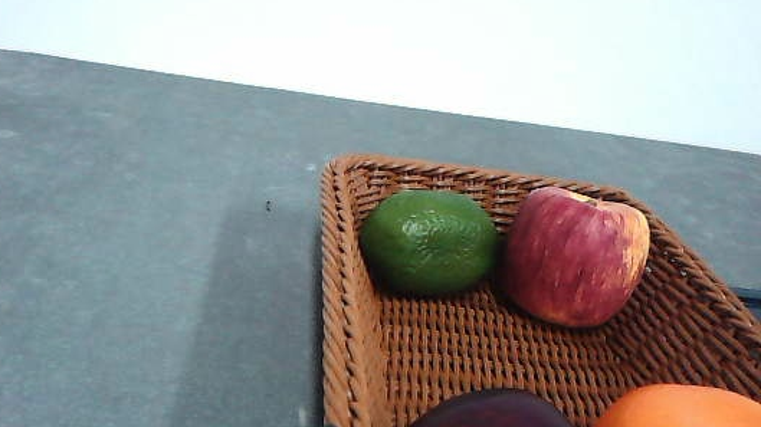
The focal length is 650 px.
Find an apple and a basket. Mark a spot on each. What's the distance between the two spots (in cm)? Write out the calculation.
Apple: at (577, 248), depth ~ 32.5 cm
Basket: at (397, 354), depth ~ 32.3 cm
Difference across the image ~ 10.3 cm
Depth difference = 32.5 - 32.3 = 0.2 cm
Total distance = sqrt(difference across the image**2 + depth difference**2) = sqrt(10.3**2 + 0.2**2) = 10.3 cm
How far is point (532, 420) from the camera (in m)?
0.21
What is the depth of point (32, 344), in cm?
30.8
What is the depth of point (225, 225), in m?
0.43
